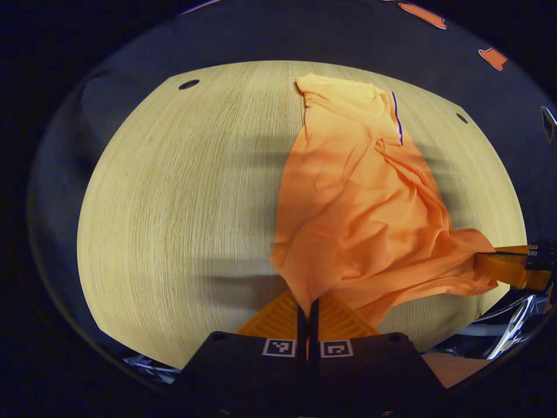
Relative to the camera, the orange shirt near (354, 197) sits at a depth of 18.9 centimeters.
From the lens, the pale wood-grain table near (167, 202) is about 20.1 centimeters away.
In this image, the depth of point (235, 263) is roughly 17.4 centimeters.
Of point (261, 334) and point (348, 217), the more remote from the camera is point (348, 217).
